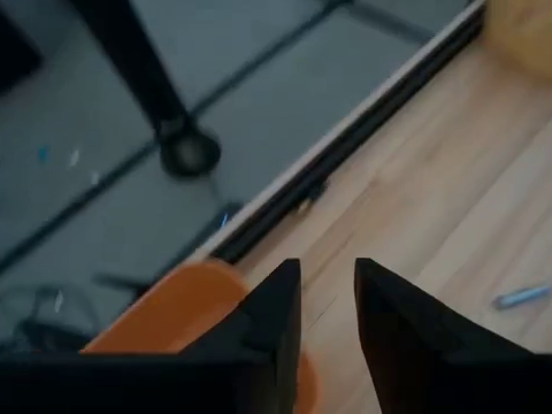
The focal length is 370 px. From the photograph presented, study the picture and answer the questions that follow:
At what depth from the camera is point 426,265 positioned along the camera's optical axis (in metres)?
0.332

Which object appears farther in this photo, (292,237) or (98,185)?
(98,185)

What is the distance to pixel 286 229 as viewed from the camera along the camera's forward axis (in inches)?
14.60

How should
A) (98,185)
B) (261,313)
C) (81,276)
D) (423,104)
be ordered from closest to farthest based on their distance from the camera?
(261,313) < (423,104) < (81,276) < (98,185)

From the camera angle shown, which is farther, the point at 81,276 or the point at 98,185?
the point at 98,185

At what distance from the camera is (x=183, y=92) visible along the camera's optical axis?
67.50 inches

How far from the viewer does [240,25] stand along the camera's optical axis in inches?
73.96

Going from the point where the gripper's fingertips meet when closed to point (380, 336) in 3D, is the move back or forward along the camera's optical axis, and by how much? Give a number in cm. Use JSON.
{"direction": "back", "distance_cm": 2.7}

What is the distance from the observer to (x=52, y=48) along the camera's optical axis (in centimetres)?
203.5

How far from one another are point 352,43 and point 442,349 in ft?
6.053

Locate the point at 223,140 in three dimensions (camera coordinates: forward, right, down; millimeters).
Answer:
(1542, -213, -271)

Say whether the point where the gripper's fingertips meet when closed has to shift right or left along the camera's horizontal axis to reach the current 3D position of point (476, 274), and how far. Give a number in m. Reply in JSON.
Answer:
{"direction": "right", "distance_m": 0.163}

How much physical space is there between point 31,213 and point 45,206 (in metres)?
0.058

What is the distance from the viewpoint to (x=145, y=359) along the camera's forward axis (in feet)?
0.115

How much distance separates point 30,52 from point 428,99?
206.8 cm

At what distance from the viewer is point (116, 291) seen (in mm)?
1298

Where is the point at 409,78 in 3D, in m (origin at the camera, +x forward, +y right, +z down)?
(0.423, 0.154, -0.147)

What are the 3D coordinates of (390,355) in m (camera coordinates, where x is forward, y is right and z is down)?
(0.076, 0.024, 0.031)

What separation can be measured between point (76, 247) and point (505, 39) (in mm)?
1454

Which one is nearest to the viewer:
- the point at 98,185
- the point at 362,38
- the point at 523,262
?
the point at 523,262

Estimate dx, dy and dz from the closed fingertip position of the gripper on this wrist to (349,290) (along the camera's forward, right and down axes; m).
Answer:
(0.223, 0.051, 0.055)

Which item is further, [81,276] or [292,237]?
[81,276]

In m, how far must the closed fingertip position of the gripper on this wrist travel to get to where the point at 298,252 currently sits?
0.249

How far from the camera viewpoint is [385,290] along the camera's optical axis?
0.081m

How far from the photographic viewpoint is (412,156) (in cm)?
39.0

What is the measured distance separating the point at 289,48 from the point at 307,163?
152.9cm

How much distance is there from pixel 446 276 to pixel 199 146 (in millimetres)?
1257
